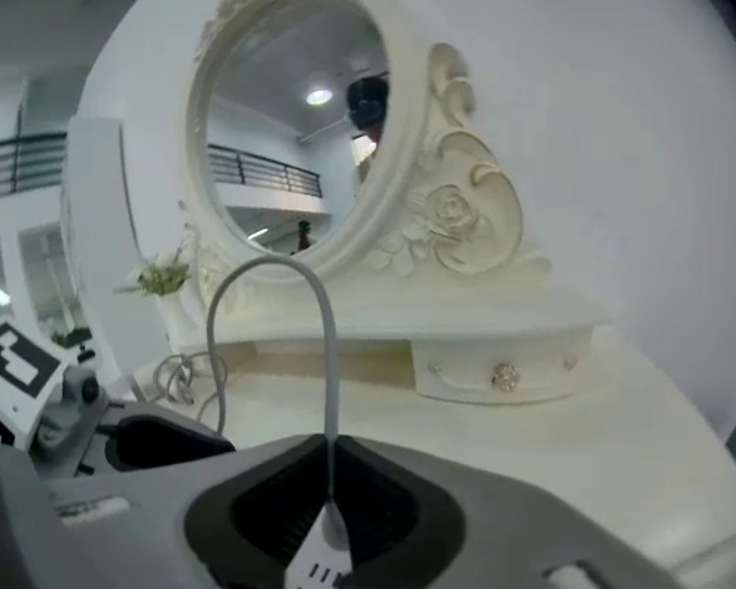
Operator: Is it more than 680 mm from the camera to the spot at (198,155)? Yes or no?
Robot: No
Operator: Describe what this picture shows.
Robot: A grey and black gripper holds the end of a cable in front of a cream dressing table with an ornate oval mirror and a drawer.
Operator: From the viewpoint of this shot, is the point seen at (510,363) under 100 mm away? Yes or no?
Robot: No
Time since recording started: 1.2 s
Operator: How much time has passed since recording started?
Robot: 1.2 seconds have passed since recording started.
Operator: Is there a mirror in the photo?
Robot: Yes, there is.
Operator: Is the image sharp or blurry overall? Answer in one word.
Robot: Blurry
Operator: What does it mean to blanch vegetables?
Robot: Boil briefly, then cool in ice water.
